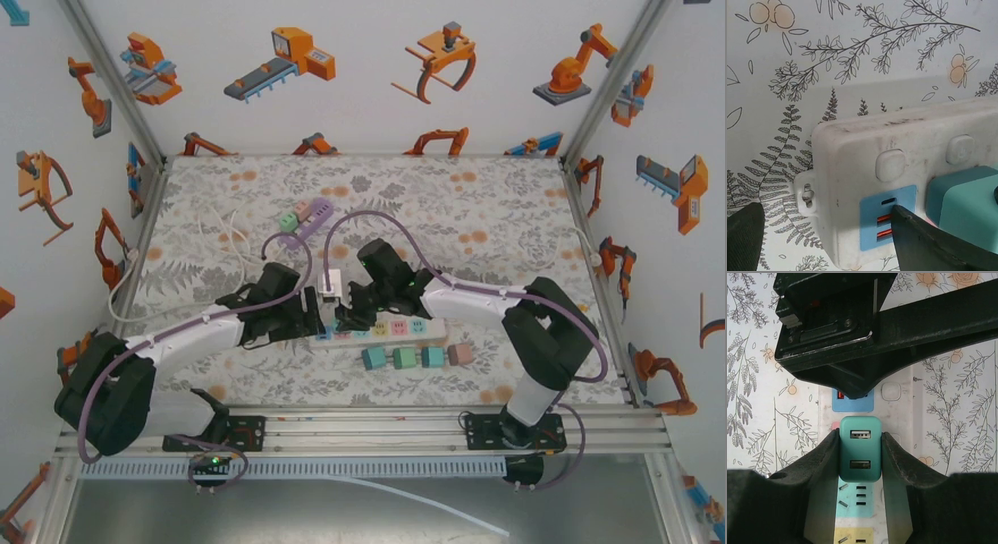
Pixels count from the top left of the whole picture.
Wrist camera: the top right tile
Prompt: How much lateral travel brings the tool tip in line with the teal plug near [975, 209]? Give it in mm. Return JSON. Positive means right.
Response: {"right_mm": 66}

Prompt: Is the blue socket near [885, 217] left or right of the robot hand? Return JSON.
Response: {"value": "right"}

